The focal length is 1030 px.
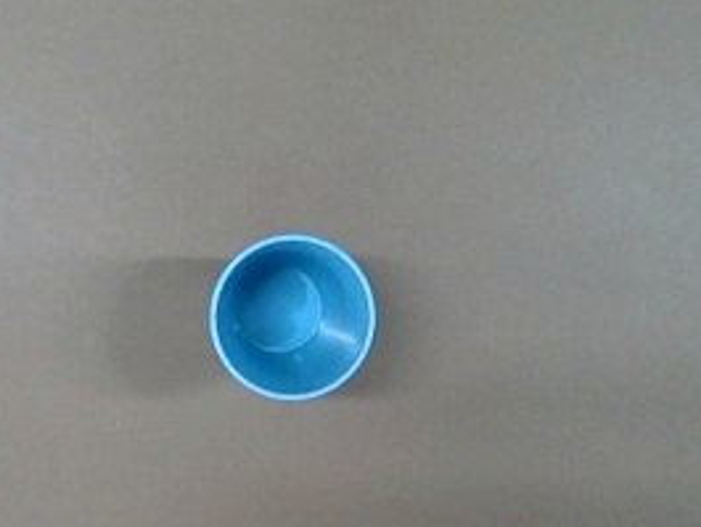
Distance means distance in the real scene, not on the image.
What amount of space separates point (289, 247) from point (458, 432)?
0.167 m

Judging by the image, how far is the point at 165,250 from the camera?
61.6 cm

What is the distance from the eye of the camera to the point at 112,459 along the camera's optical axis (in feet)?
2.004

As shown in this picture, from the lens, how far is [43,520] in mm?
604

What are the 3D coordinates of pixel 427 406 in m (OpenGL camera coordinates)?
(0.045, -0.088, -0.642)

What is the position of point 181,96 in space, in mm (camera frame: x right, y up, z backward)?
(-102, 100, -617)

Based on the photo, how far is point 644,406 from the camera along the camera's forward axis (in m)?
0.663

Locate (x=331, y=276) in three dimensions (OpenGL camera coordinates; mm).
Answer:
(-12, -8, -587)

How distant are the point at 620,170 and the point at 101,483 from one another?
1.204 feet

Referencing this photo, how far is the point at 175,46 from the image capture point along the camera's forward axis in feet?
2.022

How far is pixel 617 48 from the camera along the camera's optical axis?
65.9cm

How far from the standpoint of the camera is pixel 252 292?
61.7 cm

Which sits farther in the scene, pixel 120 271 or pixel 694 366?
pixel 694 366

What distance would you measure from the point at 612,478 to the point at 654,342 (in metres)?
0.087

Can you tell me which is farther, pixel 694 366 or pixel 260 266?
pixel 694 366

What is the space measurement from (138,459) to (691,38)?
417 mm

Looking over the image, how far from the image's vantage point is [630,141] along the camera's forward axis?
661mm

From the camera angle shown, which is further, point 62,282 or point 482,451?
point 482,451

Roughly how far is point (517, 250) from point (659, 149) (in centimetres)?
10.4

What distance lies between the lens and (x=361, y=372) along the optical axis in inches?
25.02

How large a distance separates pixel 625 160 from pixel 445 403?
0.595ft
